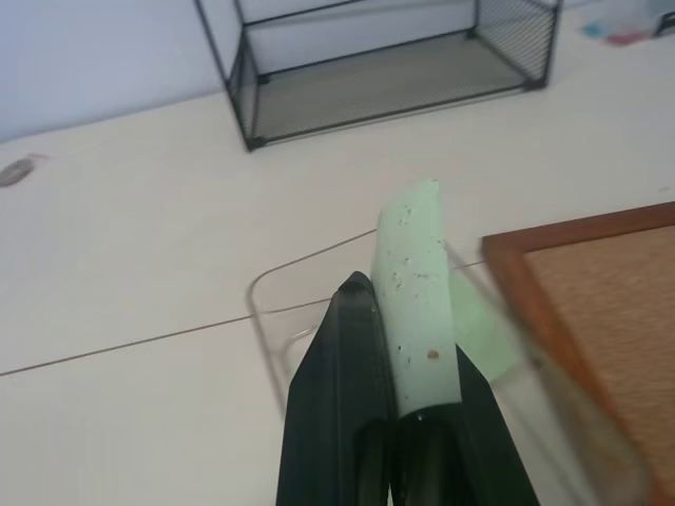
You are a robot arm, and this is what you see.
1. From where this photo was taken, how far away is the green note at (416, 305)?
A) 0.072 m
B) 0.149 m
A
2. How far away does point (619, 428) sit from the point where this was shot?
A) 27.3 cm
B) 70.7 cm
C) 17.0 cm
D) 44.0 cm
C
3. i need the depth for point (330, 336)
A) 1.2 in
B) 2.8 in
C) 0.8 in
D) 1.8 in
B
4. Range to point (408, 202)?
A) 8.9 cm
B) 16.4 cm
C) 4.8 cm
A
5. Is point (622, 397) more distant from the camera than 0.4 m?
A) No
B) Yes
A
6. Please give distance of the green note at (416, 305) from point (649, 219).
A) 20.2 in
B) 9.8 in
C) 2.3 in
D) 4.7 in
B
